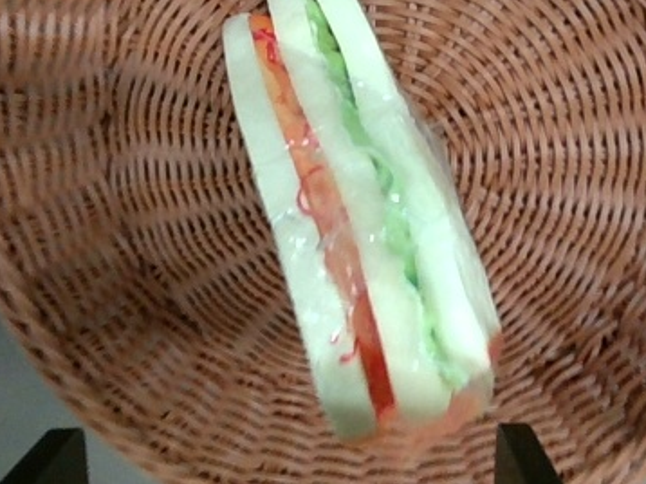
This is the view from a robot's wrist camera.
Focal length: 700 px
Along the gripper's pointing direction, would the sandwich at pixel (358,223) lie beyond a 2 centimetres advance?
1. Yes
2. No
1
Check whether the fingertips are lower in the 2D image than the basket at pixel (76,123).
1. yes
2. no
1
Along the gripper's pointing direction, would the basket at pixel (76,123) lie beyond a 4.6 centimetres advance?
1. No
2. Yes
2
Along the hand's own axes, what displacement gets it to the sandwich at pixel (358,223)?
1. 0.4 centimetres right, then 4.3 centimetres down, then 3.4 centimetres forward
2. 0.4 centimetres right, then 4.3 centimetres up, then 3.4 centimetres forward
2
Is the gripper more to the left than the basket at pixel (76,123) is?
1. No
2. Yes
1
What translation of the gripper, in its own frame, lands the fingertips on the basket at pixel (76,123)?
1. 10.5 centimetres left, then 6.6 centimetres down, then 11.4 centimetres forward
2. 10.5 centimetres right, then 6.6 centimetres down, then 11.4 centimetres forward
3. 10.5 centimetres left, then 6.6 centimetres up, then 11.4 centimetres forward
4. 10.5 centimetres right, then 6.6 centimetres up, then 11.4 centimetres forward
3
